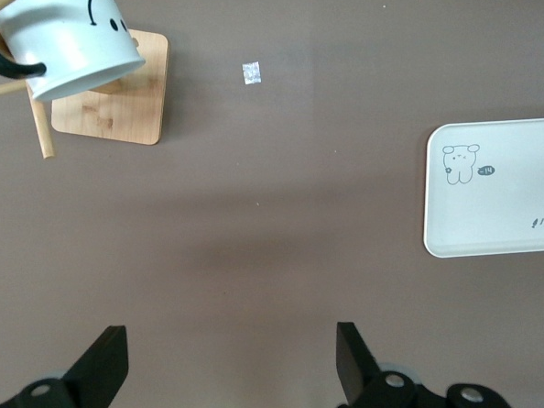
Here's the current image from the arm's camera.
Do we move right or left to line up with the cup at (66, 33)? I'd say left.
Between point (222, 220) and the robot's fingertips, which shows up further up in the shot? In the shot, point (222, 220) appears further up.
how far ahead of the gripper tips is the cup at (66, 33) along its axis I'd say 10.1 cm.
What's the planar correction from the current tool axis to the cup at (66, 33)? Shift 12.5 cm left and 17.1 cm up.
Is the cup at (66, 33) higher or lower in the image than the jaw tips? In the image, the cup at (66, 33) appears higher than the jaw tips.
